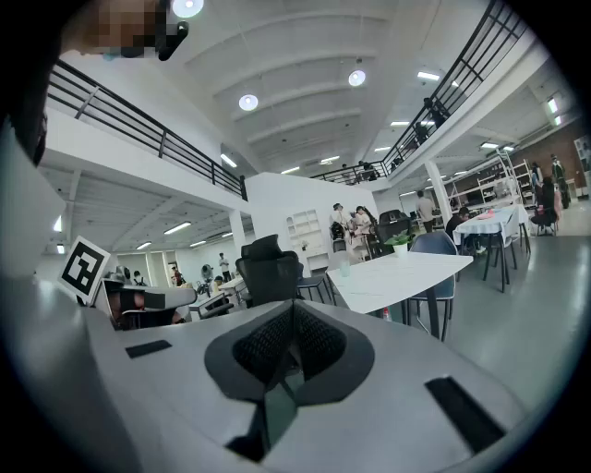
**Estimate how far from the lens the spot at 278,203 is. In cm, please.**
515.5 cm

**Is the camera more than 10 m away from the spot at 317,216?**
No

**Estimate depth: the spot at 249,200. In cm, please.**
518.9 cm

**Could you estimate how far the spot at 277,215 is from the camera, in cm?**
510.1 cm

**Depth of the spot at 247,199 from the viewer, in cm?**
519.8 cm

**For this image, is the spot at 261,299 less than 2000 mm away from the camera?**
Yes

